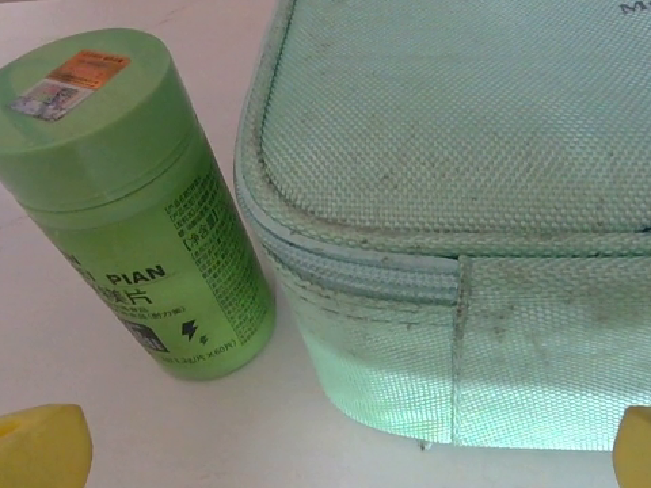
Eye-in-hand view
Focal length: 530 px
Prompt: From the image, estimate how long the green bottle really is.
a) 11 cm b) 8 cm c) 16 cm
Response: a

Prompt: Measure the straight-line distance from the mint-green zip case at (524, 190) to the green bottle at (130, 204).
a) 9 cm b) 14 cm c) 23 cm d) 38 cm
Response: a

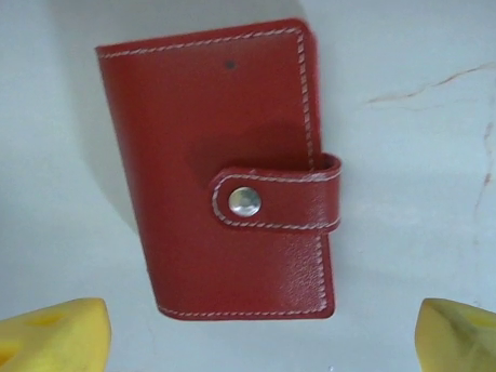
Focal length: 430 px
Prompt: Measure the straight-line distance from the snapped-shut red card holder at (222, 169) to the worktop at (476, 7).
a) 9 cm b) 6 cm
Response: a

